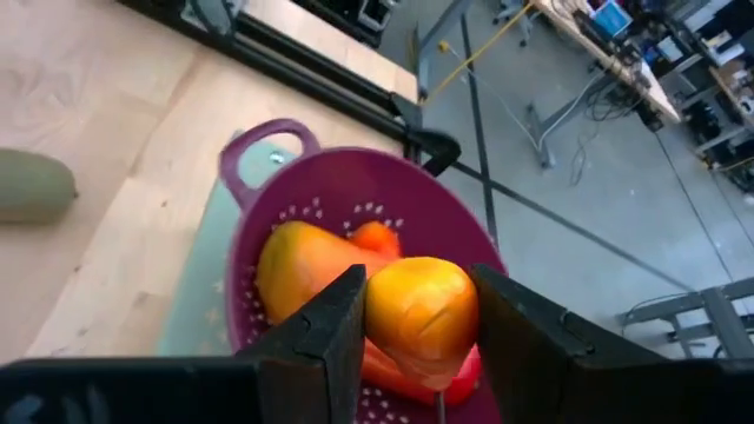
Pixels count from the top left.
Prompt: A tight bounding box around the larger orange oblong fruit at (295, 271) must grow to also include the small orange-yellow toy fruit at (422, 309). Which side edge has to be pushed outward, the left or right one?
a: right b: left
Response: a

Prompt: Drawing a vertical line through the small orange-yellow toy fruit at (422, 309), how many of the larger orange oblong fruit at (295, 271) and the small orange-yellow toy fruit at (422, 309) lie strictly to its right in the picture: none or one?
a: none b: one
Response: a

